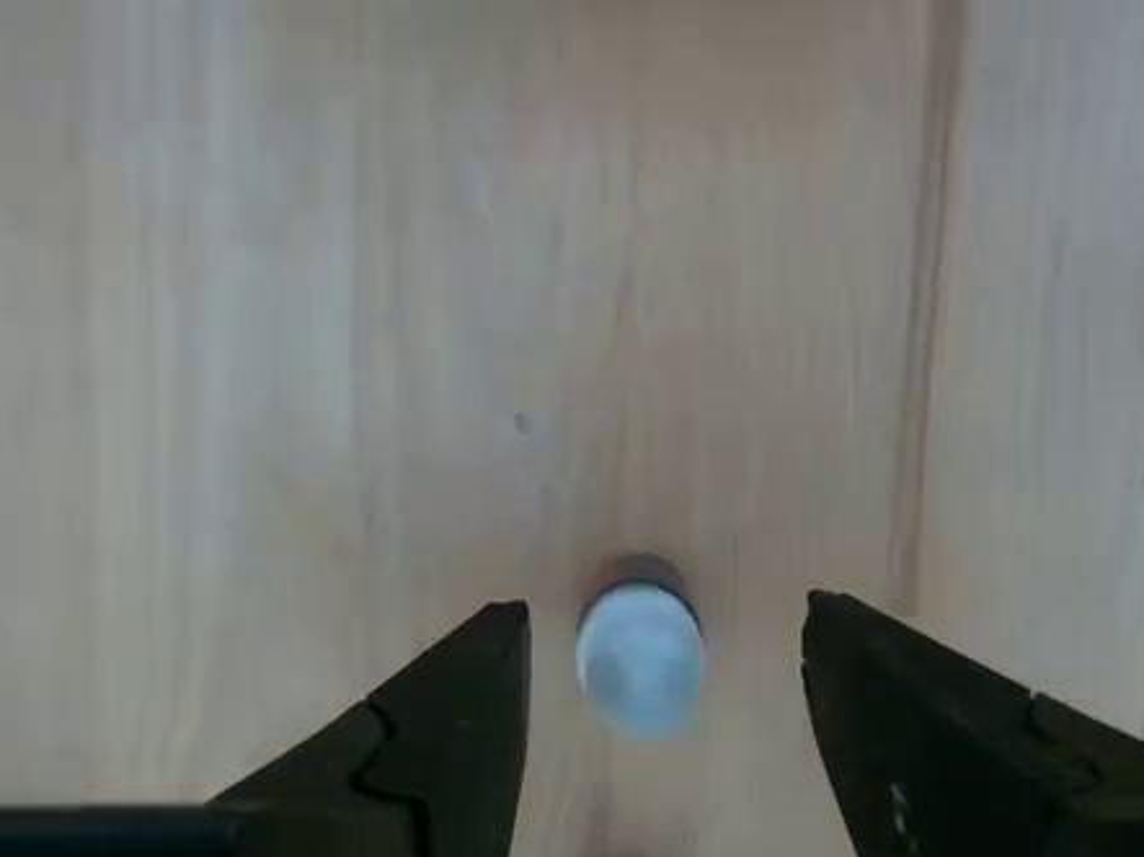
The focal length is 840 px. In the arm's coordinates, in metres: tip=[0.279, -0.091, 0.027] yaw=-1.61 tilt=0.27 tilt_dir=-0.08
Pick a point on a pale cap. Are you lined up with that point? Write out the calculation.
Pale cap: pixel (639, 651)
Spot straight below the gripper: (652, 597)
Gap right in the image: about -0.002 m
Gap up in the image: about -0.007 m
Image right, in the arm's axes = (cos(yaw), sin(yaw)) = (cos(-1.61), sin(-1.61)) = (-0.039, -0.999)
Image up, in the arm's axes = (-sin(yaw), cos(yaw)) = (0.999, -0.039)
Move = gap right * image right + gap up * image up = -0.002 * (-0.039, -0.999) + (-0.007) * (0.999, -0.039) = (-0.007, 0.002) m
New position = tip + move = (0.279, -0.091) + (-0.007, 0.002) = (0.272, -0.089) m
Length of the move = sqrt((-0.007)^2 + 0.002^2) = 0.007 m
Lined up (within 0.02 m)? 0.007 < 0.02, so yes
